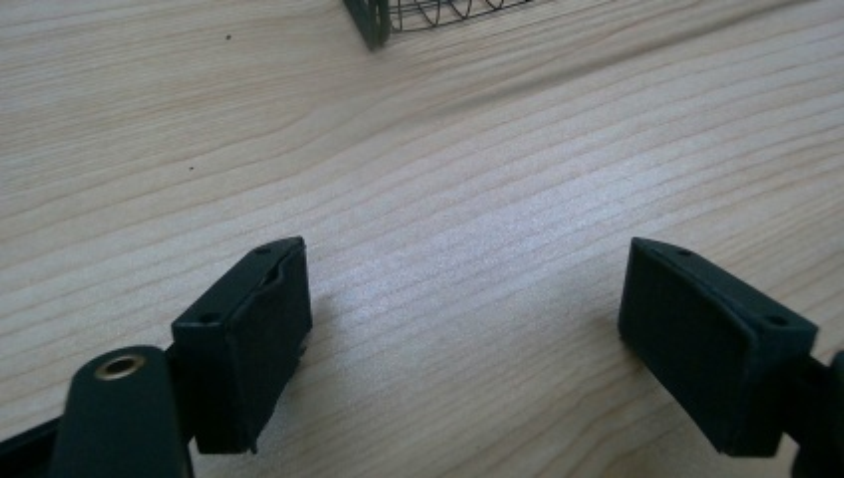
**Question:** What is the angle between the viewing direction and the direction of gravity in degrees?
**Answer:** 29 deg

